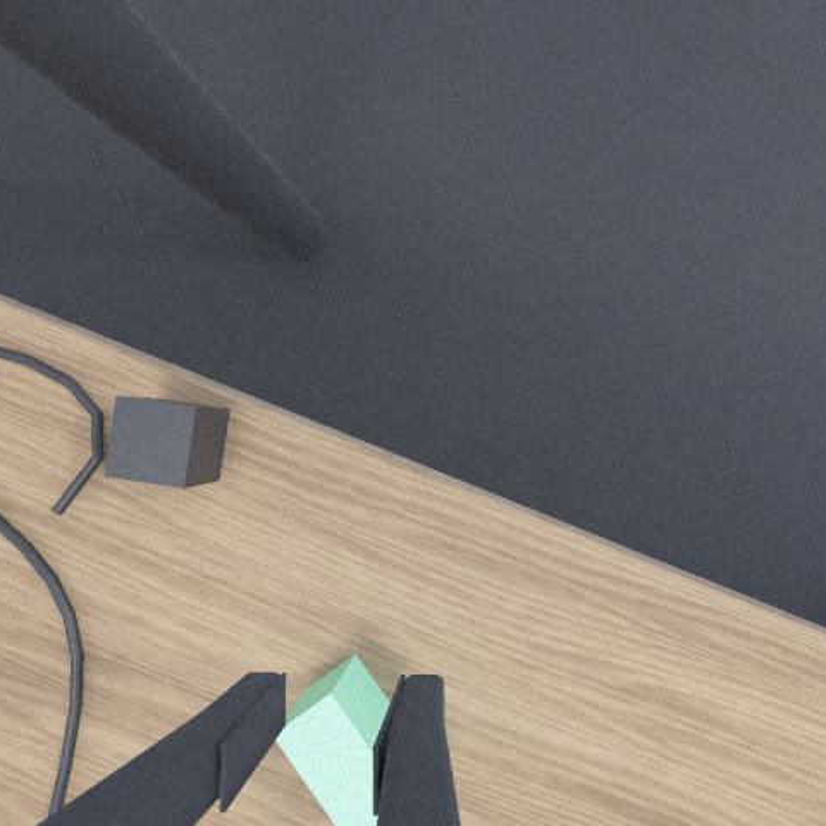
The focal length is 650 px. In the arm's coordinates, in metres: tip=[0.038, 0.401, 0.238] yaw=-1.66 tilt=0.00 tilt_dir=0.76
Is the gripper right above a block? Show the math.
Block: at (338, 740)
Going straight down, the gripper lands at: (420, 564)
Error right in the picture ~ -0.028 m
Error up in the picture ~ -0.063 m
Picture right, in the arm's axes = (cos(yaw), sin(yaw)) = (cos(-1.66), sin(-1.66)) = (-0.089, -0.996)
Picture up, in the arm's axes = (-sin(yaw), cos(yaw)) = (0.996, -0.089)
Move = error right * picture right + error up * picture up = -0.028 * (-0.089, -0.996) + (-0.063) * (0.996, -0.089) = (-0.060, 0.033) m
Target = tip + move = (0.038, 0.401) + (-0.060, 0.033) = (-0.022, 0.434) m
Length of the move = sqrt((-0.060)**2 + 0.033**2) = 0.068 m
Lined up (within 0.02 m)? 0.068 >= 0.02, so no
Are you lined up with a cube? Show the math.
Cube: at (166, 441)
Going straight down, the gripper lands at: (420, 564)
Error right in the picture ~ -0.106 m
Error up in the picture ~ 0.060 m
Picture right, in the arm's axes = (cos(yaw), sin(yaw)) = (cos(-1.66), sin(-1.66)) = (-0.089, -0.996)
Picture up, in the arm's axes = (-sin(yaw), cos(yaw)) = (0.996, -0.089)
Move = error right * picture right + error up * picture up = -0.106 * (-0.089, -0.996) + 0.060 * (0.996, -0.089) = (0.069, 0.100) m
Target = tip + move = (0.038, 0.401) + (0.069, 0.100) = (0.107, 0.501) m
Length of the move = sqrt(0.069**2 + 0.100**2) = 0.121 m
Lined up (within 0.02 m)? 0.121 >= 0.02, so no
